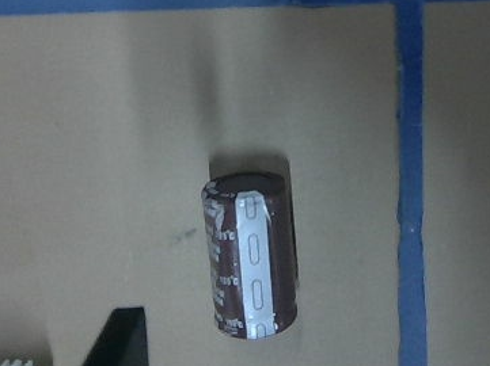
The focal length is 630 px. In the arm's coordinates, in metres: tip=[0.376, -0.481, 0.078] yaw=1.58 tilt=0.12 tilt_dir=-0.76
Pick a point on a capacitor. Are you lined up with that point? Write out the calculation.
Capacitor: at (250, 255)
Spot straight below the gripper: (334, 210)
Error right in the image ≈ -0.027 m
Error up in the image ≈ -0.005 m
Image right, in the arm's axes = (cos(yaw), sin(yaw)) = (cos(1.58), sin(1.58)) = (-0.009, 1.000)
Image up, in the arm's axes = (-sin(yaw), cos(yaw)) = (-1.000, -0.009)
Move = error right · image right + error up · image up = -0.027 · (-0.009, 1.000) + (-0.005) · (-1.000, -0.009) = (0.005, -0.027) m
Goal = tip + move = (0.376, -0.481) + (0.005, -0.027) = (0.381, -0.508) m
Distance to move = √(0.005² + (-0.027)²) = 0.027 m
Lined up (within 0.02 m)? 0.027 ≥ 0.02, so no
